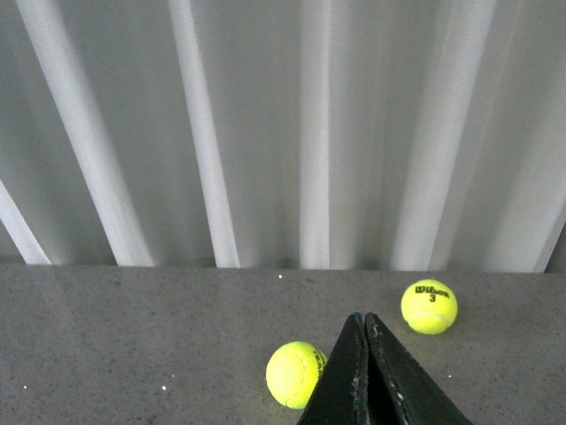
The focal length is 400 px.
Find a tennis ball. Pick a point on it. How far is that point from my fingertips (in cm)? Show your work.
Where the fingertips would meet: at (353, 329), depth ≈ 10.2 cm
Tennis ball: at (295, 366), depth ≈ 39.1 cm
Forward = object depth − fingertip depth = 39.1 − 10.2 = 28.9 cm
Right of the fingertips ≈ -3.2 cm
Down from the fingertips ≈ 9.8 cm
Straight-line distance = √(forward² + right² + down²) = √(28.9² + (-3.2)² + 9.8²) = 30.7 cm
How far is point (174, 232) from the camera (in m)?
0.61
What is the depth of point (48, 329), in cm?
49.4
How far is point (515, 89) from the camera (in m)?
0.48
